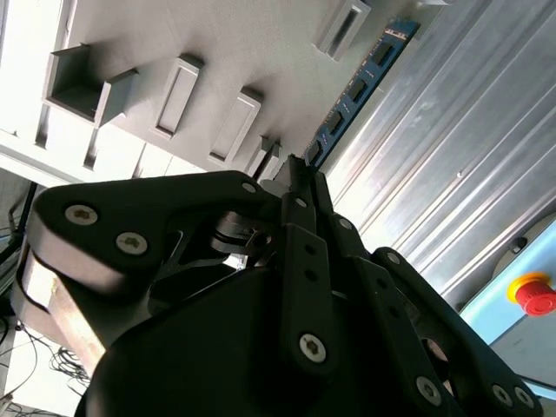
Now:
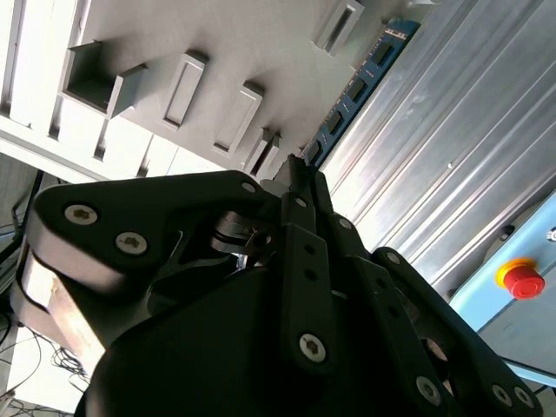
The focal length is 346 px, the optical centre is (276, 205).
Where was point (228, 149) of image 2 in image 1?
[224, 159]
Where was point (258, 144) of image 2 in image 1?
[257, 153]
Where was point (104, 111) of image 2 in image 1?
[92, 120]
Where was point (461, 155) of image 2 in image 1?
[471, 164]
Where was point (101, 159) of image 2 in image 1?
[91, 168]
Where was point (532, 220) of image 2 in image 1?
[546, 233]
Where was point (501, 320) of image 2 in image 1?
[512, 335]
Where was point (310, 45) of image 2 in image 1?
[312, 49]
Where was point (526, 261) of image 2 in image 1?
[540, 275]
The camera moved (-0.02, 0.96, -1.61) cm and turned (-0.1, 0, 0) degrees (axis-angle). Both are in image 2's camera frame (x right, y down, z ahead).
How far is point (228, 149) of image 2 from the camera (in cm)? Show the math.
Match in image 1: (224, 159)
Lens distortion: small
Corrected for the turn = (224, 159) rotated by (0.1, 0, 0) degrees = (224, 158)
Parallax in y = 158 - 149 = 9 px, too small to triangulate
Estimated depth ≈ 28.2 cm
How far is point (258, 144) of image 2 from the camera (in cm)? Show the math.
Match in image 1: (257, 153)
Lens distortion: small
Corrected for the turn = (257, 153) rotated by (0.1, 0, 0) degrees = (257, 152)
Parallax in y = 152 - 144 = 8 px, too small to triangulate
Estimated depth ≈ 27.2 cm
